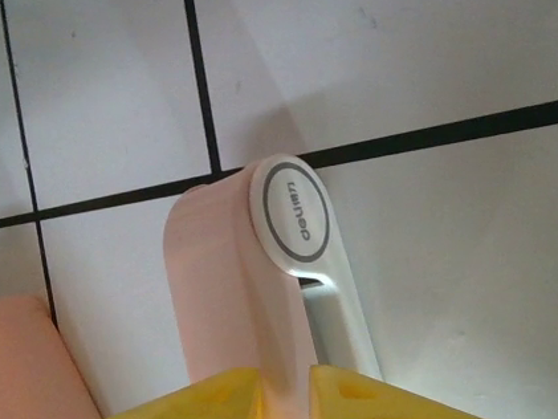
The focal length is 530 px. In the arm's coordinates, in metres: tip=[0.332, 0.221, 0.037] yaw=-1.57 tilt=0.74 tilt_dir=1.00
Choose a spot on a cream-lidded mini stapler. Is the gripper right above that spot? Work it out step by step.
Cream-lidded mini stapler: pixel (255, 234)
Where the gripper would land: (294, 391)
Offset right in the picture ~ -0.009 m
Offset up in the picture ~ 0.029 m
Picture right, in the arm's axes = (cos(yaw), sin(yaw)) = (cos(-1.57), sin(-1.57)) = (0.001, -1.000)
Picture up, in the arm's axes = (-sin(yaw), cos(yaw)) = (1.000, 0.001)
Move = offset right * picture right + offset up * picture up = -0.009 * (0.001, -1.000) + 0.029 * (1.000, 0.001) = (0.029, 0.009) m
Goal = tip + move = (0.332, 0.221) + (0.029, 0.009) = (0.361, 0.230) m
Length of the move = sqrt(0.029**2 + 0.009**2) = 0.030 m
Lined up (within 0.02 m)? 0.030 >= 0.02, so no
